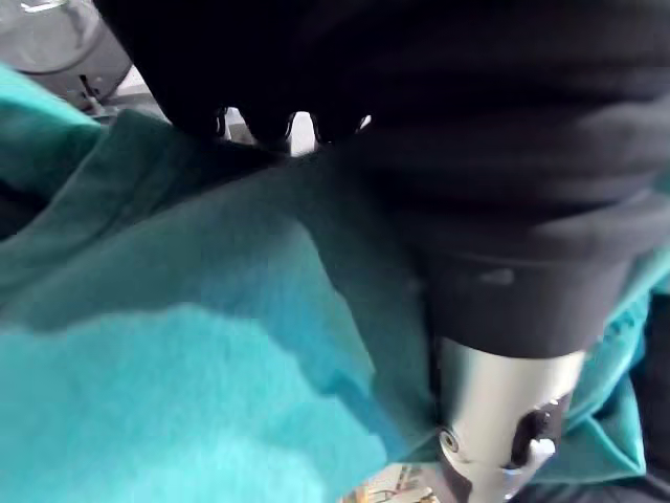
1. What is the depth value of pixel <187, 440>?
2.8in
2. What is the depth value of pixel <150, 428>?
2.7in
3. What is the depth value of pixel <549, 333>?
2.6in
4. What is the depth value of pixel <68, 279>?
3.0in
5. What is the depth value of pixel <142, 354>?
2.9in
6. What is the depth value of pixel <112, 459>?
2.6in
